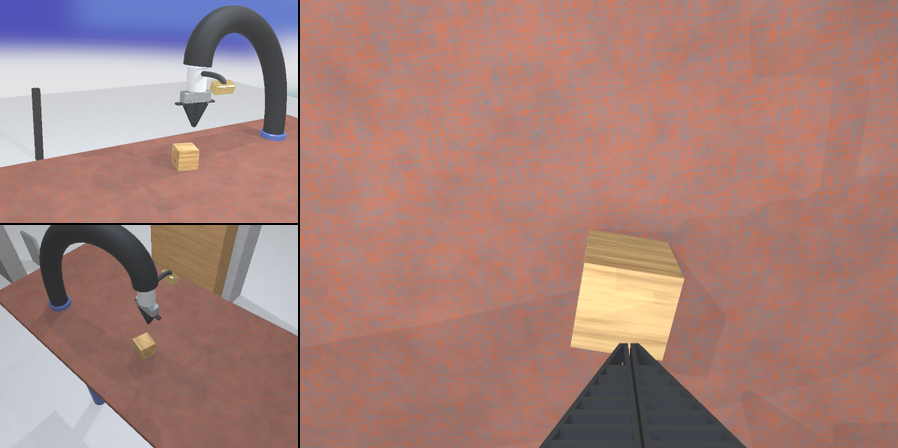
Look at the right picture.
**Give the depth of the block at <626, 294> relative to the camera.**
~207 mm.

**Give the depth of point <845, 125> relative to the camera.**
~231 mm.

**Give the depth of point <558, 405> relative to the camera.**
~309 mm.

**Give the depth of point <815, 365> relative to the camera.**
~290 mm.

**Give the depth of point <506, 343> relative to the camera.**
~289 mm.

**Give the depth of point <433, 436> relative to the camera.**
~323 mm.

